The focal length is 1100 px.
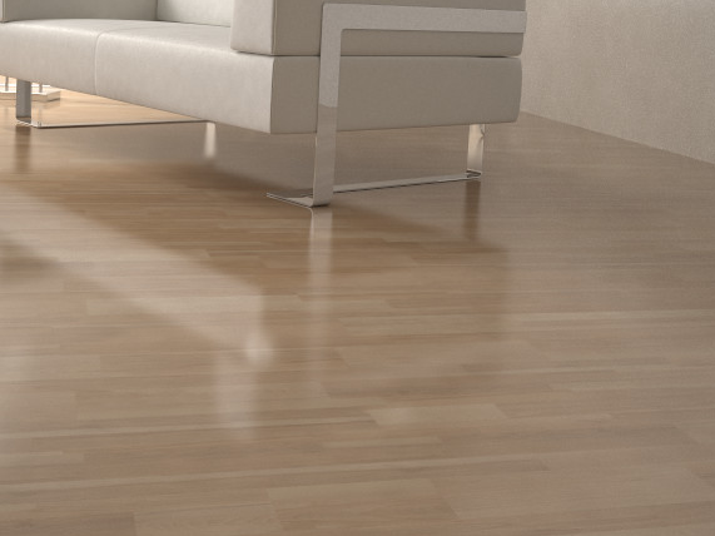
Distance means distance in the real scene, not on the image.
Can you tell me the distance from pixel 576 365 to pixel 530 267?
0.59 m

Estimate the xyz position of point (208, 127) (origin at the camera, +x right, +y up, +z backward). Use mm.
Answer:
(-567, 532, -4130)

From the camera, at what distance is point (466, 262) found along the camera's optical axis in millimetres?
2249

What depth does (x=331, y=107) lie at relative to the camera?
267 centimetres

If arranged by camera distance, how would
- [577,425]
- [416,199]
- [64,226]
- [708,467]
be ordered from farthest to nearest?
[416,199] → [64,226] → [577,425] → [708,467]

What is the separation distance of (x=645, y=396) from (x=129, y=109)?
3402 mm

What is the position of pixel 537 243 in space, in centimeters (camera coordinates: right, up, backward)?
(40, 6, -246)

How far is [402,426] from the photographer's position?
1.40 m

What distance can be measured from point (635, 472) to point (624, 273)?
0.97 m

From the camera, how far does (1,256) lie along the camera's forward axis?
2.08 m

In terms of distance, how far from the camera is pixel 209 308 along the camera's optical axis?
183 centimetres

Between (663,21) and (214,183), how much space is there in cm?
207

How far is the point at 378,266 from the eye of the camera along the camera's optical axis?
7.14 feet

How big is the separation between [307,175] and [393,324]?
1.42 metres

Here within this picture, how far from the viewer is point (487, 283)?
2.09m

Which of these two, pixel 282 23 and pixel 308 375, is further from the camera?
pixel 282 23

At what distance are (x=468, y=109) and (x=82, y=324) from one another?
61.7 inches

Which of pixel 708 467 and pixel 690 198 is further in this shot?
pixel 690 198

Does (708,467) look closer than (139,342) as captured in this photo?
Yes

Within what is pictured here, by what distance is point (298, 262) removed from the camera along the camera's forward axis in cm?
217

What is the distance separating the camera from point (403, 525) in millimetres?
1154

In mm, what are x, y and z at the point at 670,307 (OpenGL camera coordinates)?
(556, -66, -2007)

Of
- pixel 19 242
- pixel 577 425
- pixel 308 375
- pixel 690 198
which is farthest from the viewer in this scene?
pixel 690 198
